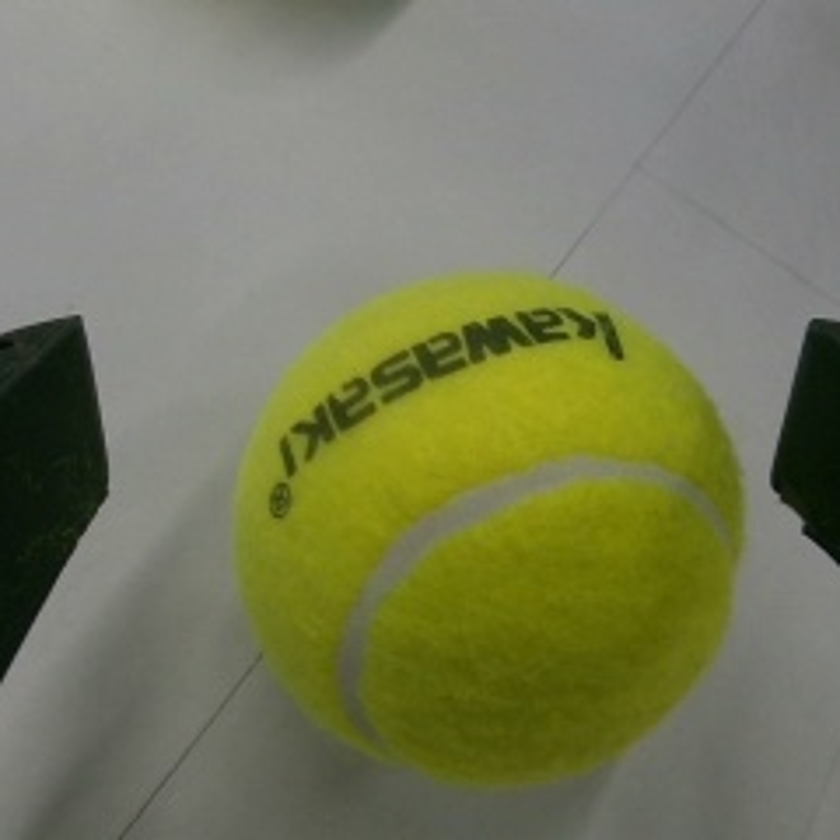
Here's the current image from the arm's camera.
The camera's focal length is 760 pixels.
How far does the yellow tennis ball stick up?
Its top is 0.064 m up.
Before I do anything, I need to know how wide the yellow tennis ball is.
Roughly 0.057 m.
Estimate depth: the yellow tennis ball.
I'd estimate 0.074 m.
